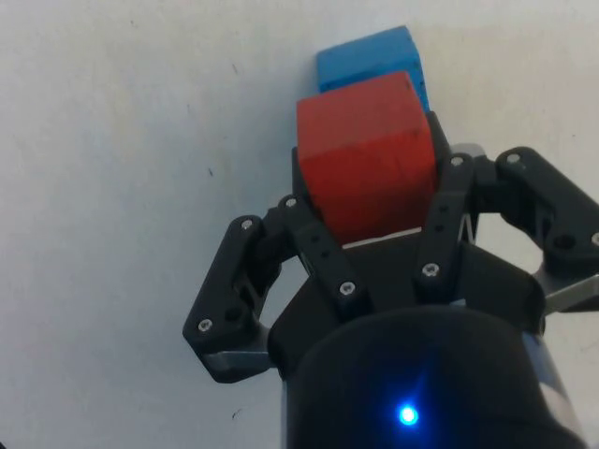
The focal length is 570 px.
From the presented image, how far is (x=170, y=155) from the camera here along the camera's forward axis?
35.7cm

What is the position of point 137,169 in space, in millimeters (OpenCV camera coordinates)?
(-104, -41, 363)

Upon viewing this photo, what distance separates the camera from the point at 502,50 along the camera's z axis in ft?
1.04

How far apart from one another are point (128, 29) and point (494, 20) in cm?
19.7

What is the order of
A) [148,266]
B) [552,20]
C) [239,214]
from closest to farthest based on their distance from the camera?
[552,20] < [239,214] < [148,266]

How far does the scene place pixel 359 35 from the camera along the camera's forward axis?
1.022 ft

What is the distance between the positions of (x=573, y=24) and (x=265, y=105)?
0.17 meters

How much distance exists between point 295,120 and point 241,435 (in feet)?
1.04

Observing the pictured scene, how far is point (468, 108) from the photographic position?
13.23 inches

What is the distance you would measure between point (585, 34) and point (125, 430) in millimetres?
476

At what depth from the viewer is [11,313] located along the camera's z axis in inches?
17.27

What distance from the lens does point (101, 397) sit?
49.6 cm

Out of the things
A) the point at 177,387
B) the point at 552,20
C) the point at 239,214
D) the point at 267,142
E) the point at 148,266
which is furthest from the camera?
the point at 177,387

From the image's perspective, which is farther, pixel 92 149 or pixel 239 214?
pixel 239 214

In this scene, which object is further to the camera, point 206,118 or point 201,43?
point 206,118

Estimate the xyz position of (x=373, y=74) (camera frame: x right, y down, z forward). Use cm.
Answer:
(3.5, -7.7, 27.3)

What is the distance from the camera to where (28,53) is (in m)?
0.32

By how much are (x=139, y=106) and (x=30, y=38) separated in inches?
2.62

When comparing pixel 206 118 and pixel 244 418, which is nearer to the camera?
pixel 206 118

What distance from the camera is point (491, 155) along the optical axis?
1.161ft

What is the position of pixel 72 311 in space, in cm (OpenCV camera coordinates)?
(-17.4, 5.9, 43.7)

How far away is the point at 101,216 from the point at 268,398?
21.7 cm

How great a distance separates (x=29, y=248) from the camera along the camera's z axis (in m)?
0.40
